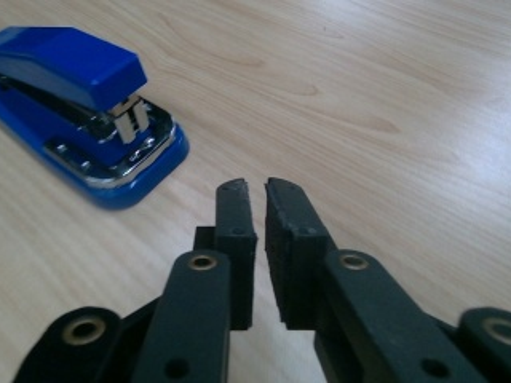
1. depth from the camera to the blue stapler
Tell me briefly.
0.136 meters or so.
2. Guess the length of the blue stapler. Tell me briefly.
Estimated 0.111 meters.
